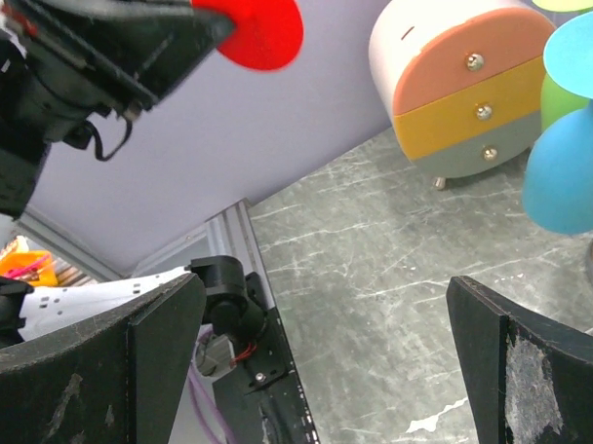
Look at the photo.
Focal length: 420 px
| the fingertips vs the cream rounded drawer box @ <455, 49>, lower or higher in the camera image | lower |
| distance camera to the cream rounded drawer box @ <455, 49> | 495 mm |
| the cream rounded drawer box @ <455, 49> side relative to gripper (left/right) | right |
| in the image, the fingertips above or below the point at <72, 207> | below |
